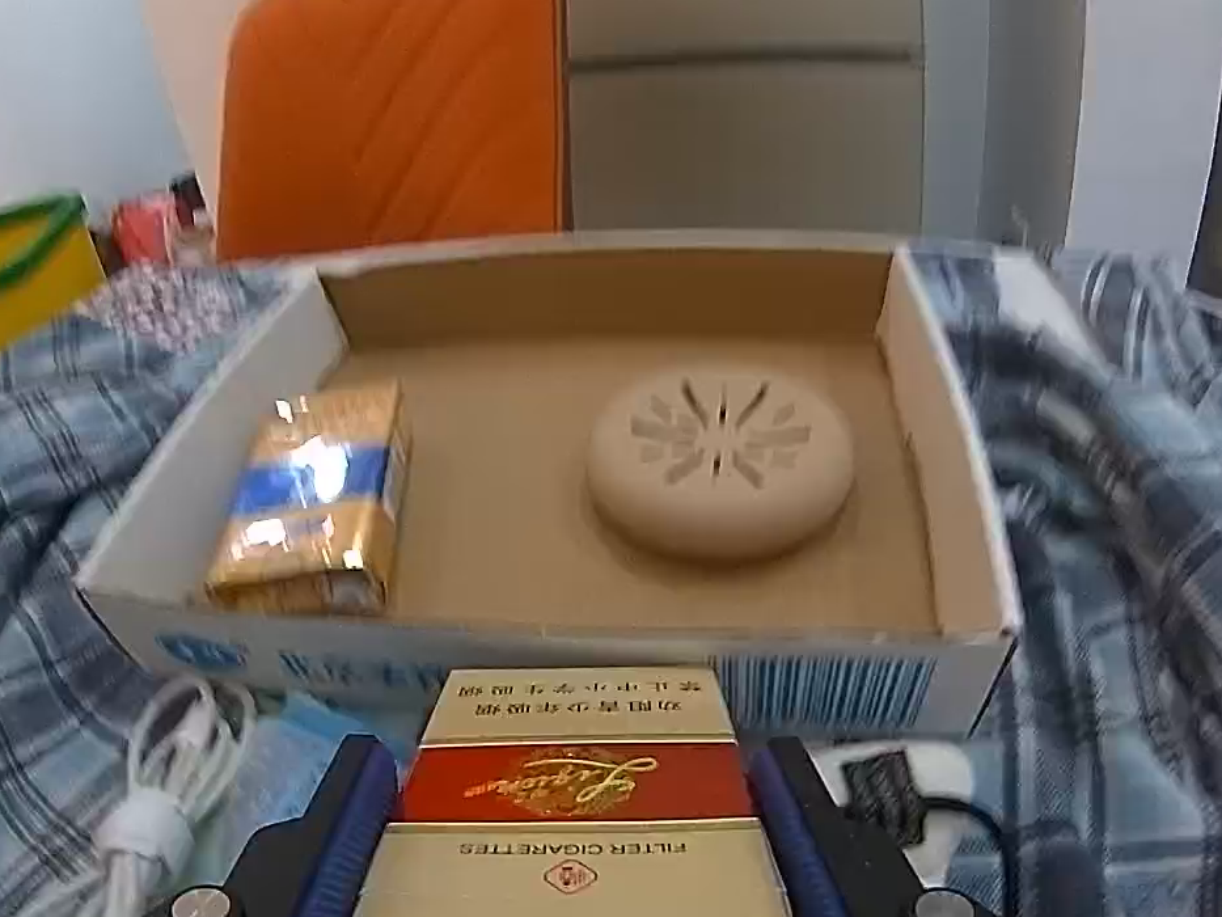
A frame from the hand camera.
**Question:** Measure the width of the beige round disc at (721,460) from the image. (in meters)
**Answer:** 0.080 meters, roughly.

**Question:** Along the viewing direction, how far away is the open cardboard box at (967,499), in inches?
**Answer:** Around 7.2 inches.

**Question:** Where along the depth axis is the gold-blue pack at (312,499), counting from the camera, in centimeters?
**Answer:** About 23.9 centimeters.

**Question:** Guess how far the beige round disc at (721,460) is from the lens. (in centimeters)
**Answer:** Maybe 23.2 centimeters.

